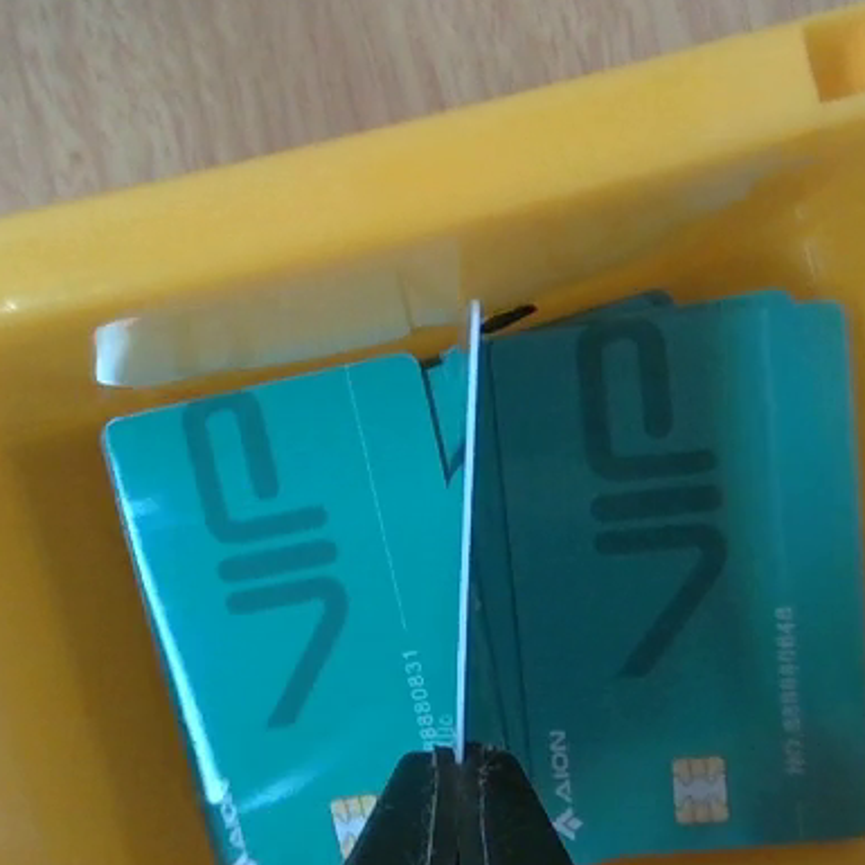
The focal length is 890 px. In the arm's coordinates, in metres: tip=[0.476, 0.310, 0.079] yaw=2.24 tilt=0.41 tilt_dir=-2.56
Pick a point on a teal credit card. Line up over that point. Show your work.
Teal credit card: at (289, 505)
Where the gripper would land: (456, 796)
Offset right in the image: about -0.025 m
Offset up in the image: about 0.028 m
Image right, in the arm's axes = (cos(yaw), sin(yaw)) = (cos(2.24), sin(2.24)) = (-0.620, 0.784)
Image up, in the arm's axes = (-sin(yaw), cos(yaw)) = (-0.784, -0.620)
Move = offset right * image right + offset up * image up = -0.025 * (-0.620, 0.784) + 0.028 * (-0.784, -0.620) = (-0.006, -0.037) m
New position = tip + move = (0.476, 0.310) + (-0.006, -0.037) = (0.470, 0.273) m
Distance to move = sqrt((-0.006)^2 + (-0.037)^2) = 0.037 m
Lined up already (within 0.02 m)? 0.037 >= 0.02, so no
